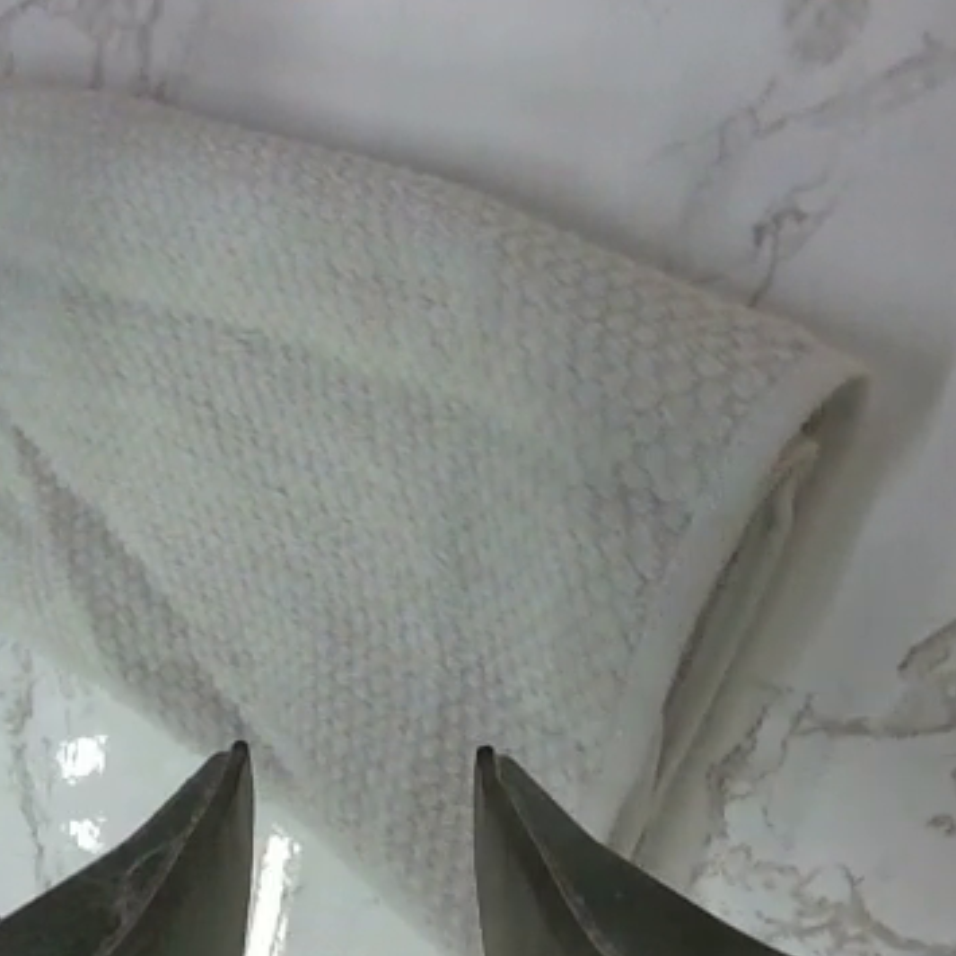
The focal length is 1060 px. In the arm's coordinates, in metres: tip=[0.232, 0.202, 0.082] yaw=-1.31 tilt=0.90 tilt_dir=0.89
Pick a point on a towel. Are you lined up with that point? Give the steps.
Towel: pixel (340, 459)
Where the gripper would land, going straight down: (535, 702)
Offset right in the picture ≈ -0.043 m
Offset up in the picture ≈ 0.043 m
Picture right, in the arm's axes = (cos(yaw), sin(yaw)) = (cos(-1.31), sin(-1.31)) = (0.258, -0.966)
Picture up, in the arm's axes = (-sin(yaw), cos(yaw)) = (0.966, 0.258)
Move = offset right × picture right + offset up × picture up = -0.043 × (0.258, -0.966) + 0.043 × (0.966, 0.258) = (0.030, 0.053) m
Target = tip + move = (0.232, 0.202) + (0.030, 0.053) = (0.262, 0.255) m
Distance to move = √(0.030² + 0.053²) = 0.061 m
Lined up (within 0.02 m)? 0.061 ≥ 0.02, so no
